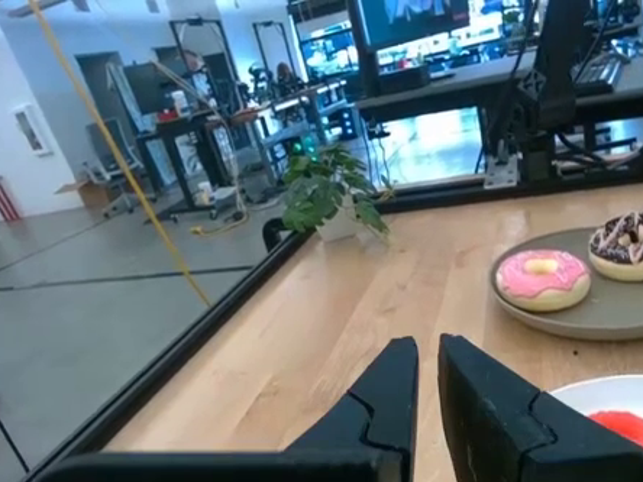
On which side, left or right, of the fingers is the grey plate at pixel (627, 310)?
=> Looks like right.
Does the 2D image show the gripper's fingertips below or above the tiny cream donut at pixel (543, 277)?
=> The gripper's fingertips appear below the tiny cream donut at pixel (543, 277) in the 2D image.
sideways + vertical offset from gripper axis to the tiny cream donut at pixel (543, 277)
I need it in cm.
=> The in-plane displacement from the gripper axis to the tiny cream donut at pixel (543, 277) amounts to 13.7 cm right and 9.9 cm down.
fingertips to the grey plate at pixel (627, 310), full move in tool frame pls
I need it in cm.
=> In the end effector's own frame, reaching the grey plate at pixel (627, 310) takes a move of 20.1 cm right, 11.7 cm down and 26.5 cm forward.
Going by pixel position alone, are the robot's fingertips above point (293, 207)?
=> No.
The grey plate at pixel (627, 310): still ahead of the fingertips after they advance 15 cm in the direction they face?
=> Yes.
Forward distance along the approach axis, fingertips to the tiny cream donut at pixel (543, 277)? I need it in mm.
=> Something like 297 mm.
